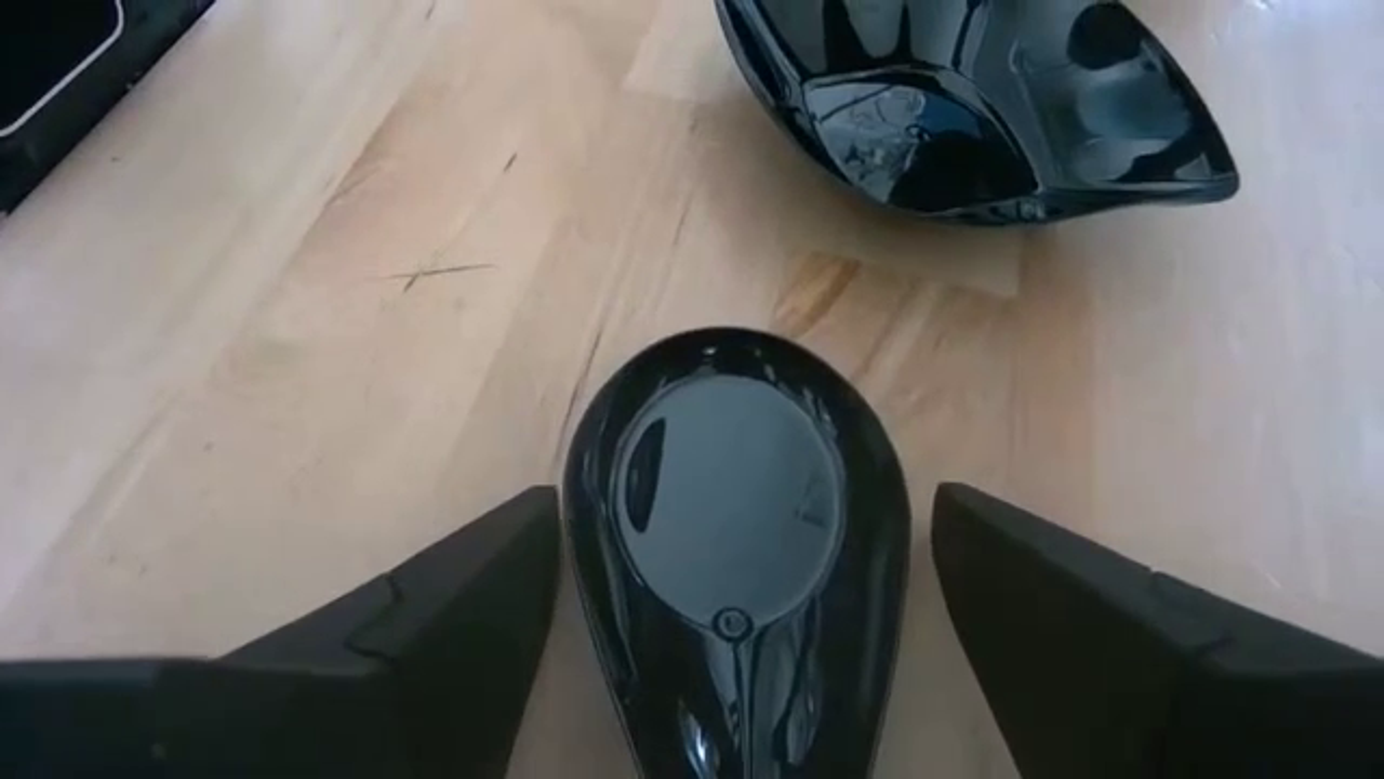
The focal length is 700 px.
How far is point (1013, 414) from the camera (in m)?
0.124
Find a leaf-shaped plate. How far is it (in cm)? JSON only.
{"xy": [976, 98], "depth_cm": 13.5}
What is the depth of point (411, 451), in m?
0.115
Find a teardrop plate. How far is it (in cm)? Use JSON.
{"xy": [736, 520], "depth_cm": 9.7}
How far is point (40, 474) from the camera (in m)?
0.110
